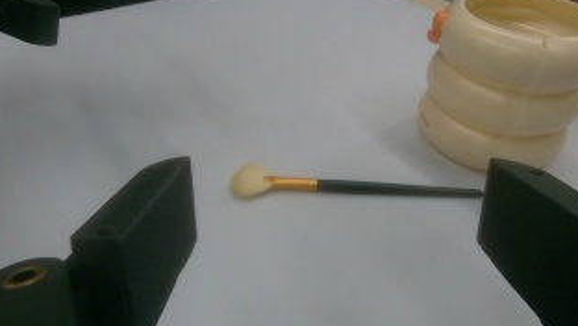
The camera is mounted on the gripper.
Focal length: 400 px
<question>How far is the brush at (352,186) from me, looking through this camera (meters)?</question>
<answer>0.263</answer>
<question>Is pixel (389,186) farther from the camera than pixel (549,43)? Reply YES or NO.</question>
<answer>YES</answer>
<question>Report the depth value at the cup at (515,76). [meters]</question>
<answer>0.221</answer>
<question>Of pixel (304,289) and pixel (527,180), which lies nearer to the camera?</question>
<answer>pixel (527,180)</answer>
